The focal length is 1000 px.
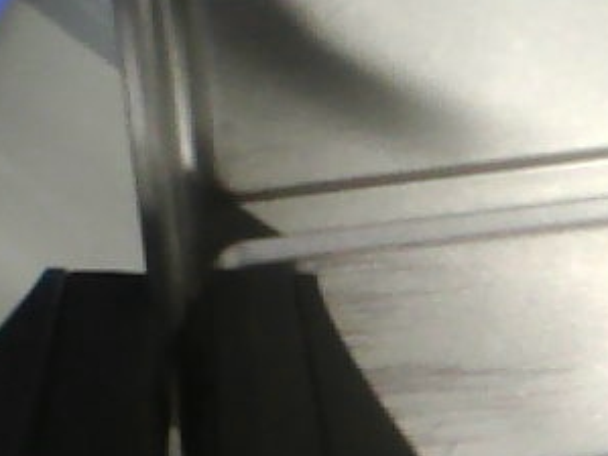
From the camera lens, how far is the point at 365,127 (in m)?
0.14

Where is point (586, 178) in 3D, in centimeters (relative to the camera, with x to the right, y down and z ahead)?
(3.7, -0.7, 14.2)

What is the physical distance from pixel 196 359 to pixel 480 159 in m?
0.06

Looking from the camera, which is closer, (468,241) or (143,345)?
(143,345)

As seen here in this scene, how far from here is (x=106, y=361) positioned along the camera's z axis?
93mm

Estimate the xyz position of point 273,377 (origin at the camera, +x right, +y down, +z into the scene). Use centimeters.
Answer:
(-0.3, 1.3, 9.1)

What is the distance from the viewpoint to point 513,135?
0.14 m

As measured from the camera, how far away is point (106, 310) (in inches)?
3.95

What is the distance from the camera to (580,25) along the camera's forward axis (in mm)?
138

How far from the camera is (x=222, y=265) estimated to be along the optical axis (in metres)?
0.11

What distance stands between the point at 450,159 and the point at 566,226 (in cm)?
1.9

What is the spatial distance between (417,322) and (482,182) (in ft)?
0.07

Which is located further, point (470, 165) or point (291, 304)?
point (470, 165)

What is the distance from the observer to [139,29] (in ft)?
0.38

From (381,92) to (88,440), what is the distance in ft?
0.23

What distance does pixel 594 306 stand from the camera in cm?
14.9

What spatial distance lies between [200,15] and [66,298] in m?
0.04

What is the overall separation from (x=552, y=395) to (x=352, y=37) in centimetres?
5.8

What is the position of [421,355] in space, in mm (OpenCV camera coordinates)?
(16, 17, 145)

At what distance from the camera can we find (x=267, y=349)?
0.10 meters

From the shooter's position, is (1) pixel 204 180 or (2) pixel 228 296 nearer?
(2) pixel 228 296
